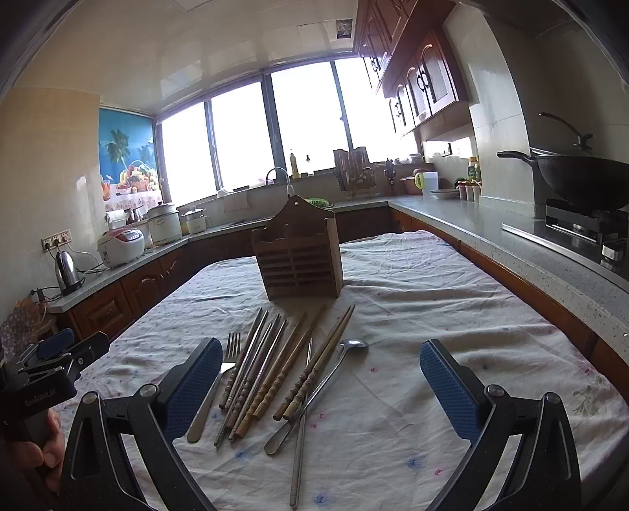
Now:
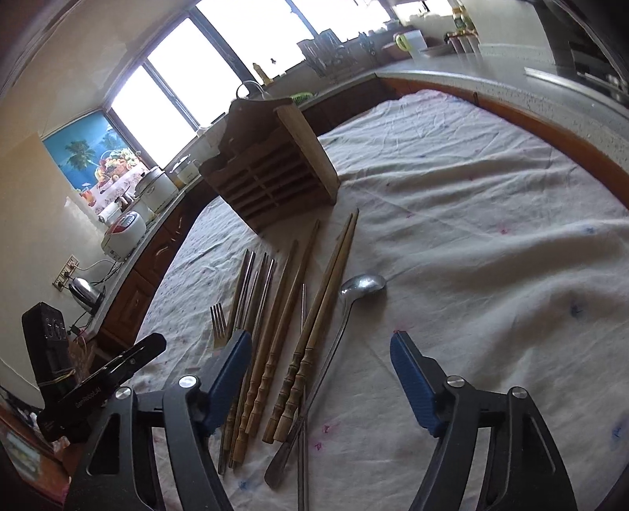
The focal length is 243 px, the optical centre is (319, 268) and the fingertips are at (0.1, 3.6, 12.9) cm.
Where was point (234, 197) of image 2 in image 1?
[266, 266]
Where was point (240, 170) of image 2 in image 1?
[282, 249]
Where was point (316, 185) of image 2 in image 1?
[330, 281]
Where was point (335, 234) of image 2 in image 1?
[336, 315]
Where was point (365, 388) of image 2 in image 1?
[350, 395]
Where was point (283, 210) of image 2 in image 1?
[298, 290]
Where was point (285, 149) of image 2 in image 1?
[321, 249]
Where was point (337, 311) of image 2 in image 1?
[334, 355]
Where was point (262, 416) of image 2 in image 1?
[269, 406]
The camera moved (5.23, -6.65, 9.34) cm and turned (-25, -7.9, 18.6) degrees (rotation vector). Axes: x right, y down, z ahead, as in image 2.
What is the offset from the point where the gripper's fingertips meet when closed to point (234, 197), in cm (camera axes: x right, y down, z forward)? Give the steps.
Match in image 1: (266, 266)
Lens distortion: too large to triangulate
Depth ~ 30.0 cm
Right of the camera ~ -11.4 cm
Down from the camera ~ -9.4 cm
From the fingertips = (right, down, depth) - fingertips = (-11.4, -9.4, 30.0) - (0.1, 3.6, 12.9) = (-11.5, -13.0, 17.1) cm
Between the fingers? no
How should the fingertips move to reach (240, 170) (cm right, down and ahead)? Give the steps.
Match in image 1: (282, 249)
Lens distortion: too large to triangulate
Depth ~ 26.5 cm
Right of the camera ~ -9.5 cm
Down from the camera ~ -11.9 cm
From the fingertips = (right, down, depth) - fingertips = (-9.5, -11.9, 26.5) - (0.1, 3.6, 12.9) = (-9.6, -15.5, 13.6) cm
Between the fingers? no
